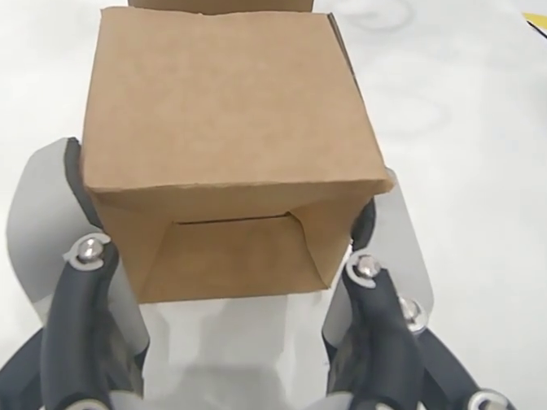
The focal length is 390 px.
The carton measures 7.7 centimeters across.
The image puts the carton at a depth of 10.8 centimeters.
